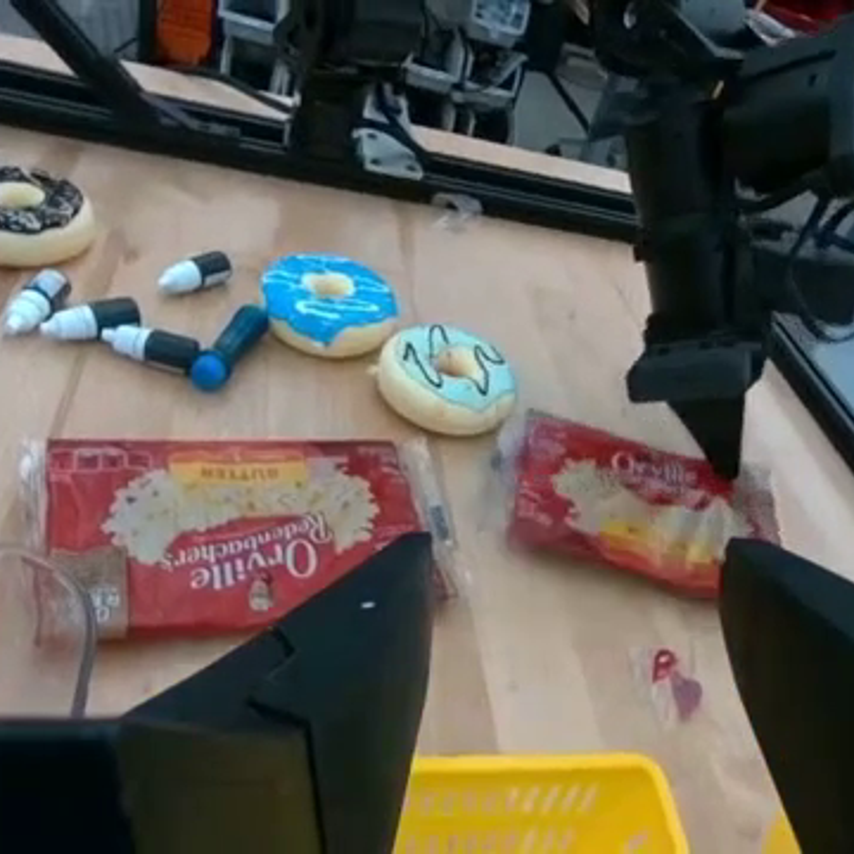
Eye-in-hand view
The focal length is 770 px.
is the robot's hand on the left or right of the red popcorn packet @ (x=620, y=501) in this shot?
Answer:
Left
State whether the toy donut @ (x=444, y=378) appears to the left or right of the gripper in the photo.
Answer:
Left
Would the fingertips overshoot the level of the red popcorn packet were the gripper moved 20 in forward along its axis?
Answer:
Yes
